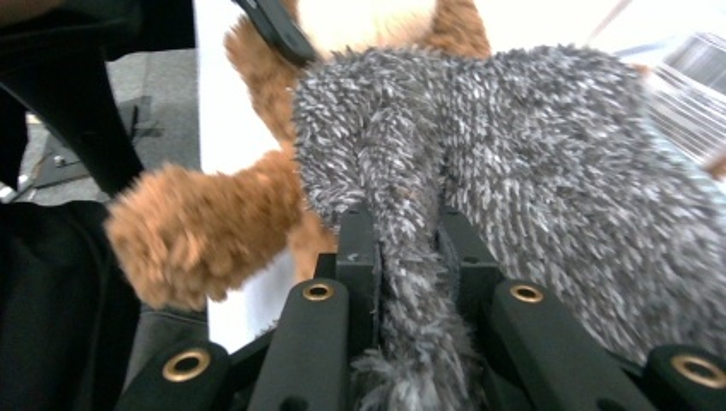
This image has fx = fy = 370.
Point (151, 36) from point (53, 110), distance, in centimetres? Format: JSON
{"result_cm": 95.8}
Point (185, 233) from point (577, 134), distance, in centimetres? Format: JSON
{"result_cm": 14.1}
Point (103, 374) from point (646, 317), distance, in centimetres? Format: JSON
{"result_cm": 31.3}
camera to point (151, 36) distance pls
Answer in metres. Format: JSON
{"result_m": 1.181}
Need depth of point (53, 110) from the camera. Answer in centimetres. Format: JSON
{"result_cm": 40.0}
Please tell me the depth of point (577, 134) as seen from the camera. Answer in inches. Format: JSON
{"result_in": 5.0}
